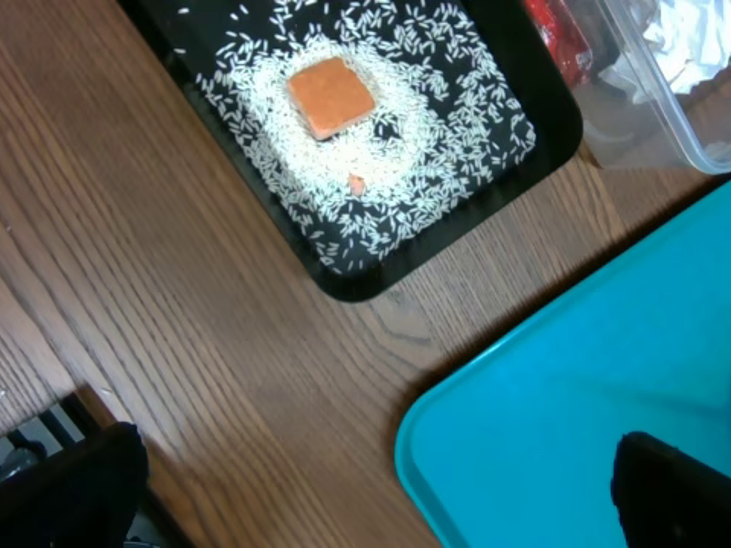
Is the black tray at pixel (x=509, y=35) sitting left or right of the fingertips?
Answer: Easy: right.
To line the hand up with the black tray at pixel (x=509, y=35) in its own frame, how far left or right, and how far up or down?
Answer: It's 3.1 inches to the right and 2.8 inches up.
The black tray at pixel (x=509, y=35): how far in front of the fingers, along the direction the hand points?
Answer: Still 10.4 inches.
